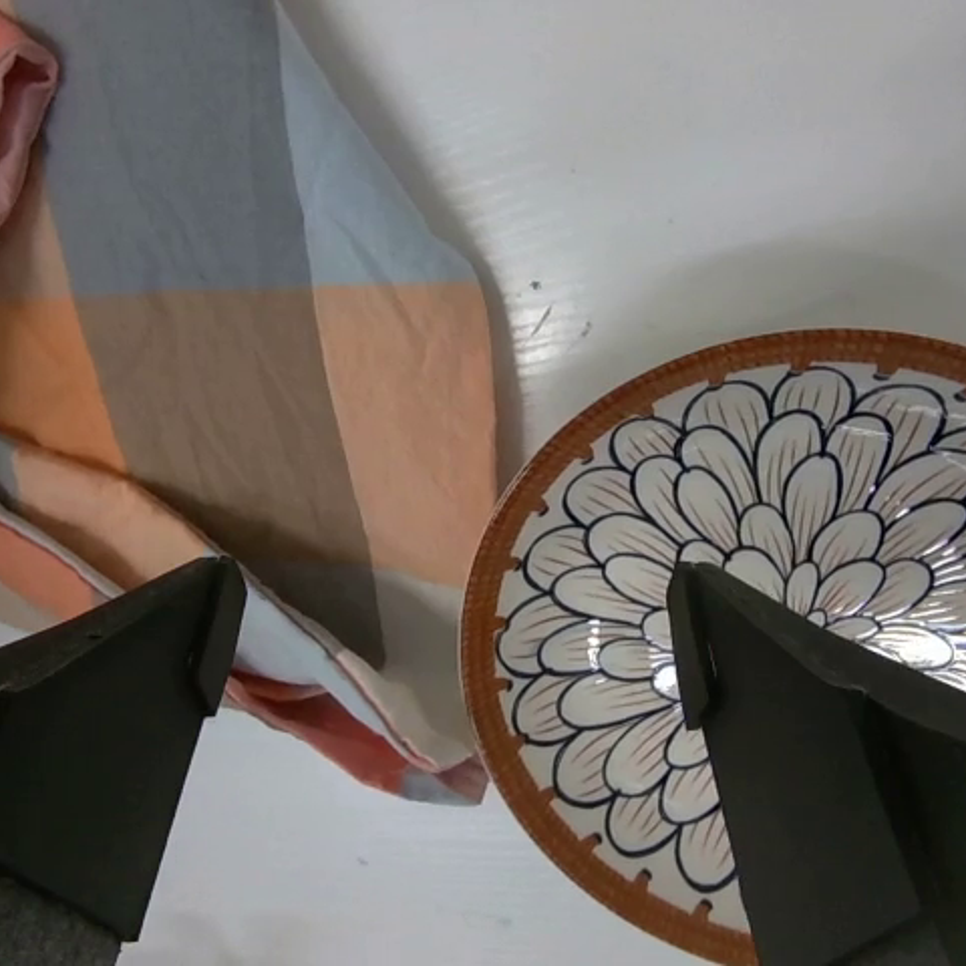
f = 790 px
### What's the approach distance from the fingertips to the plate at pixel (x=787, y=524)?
Approximately 6.8 centimeters.

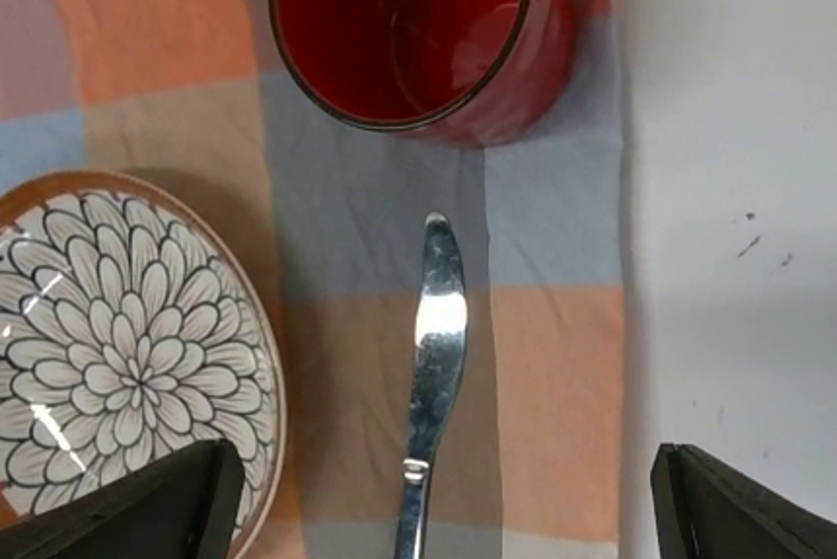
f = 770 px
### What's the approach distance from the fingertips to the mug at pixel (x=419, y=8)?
Approximately 22.6 centimeters.

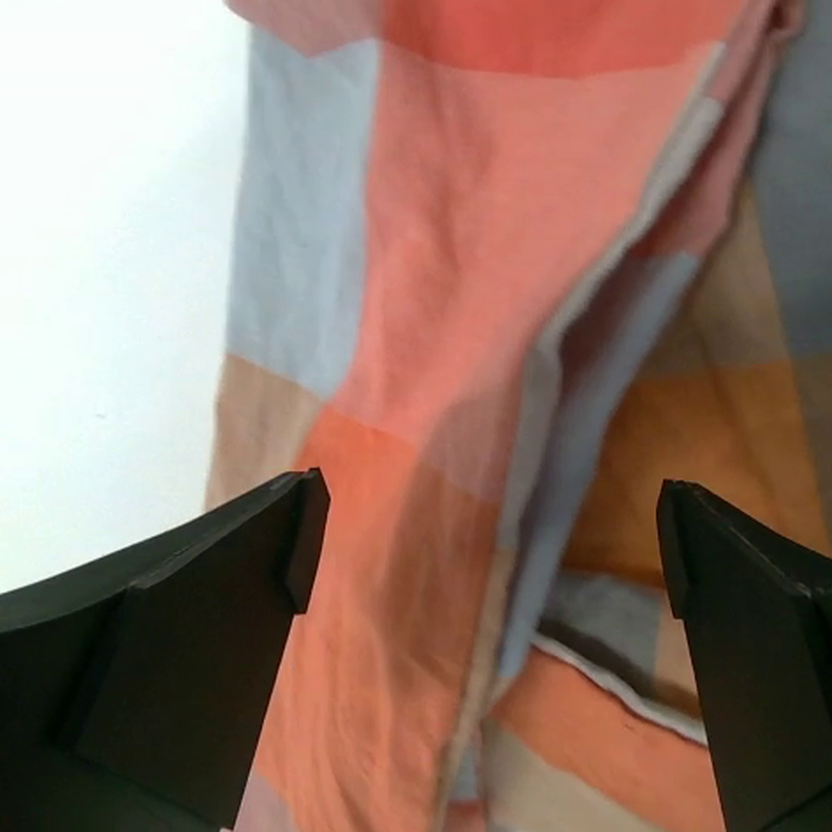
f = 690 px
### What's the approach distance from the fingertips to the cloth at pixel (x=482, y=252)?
Approximately 7.0 centimeters.

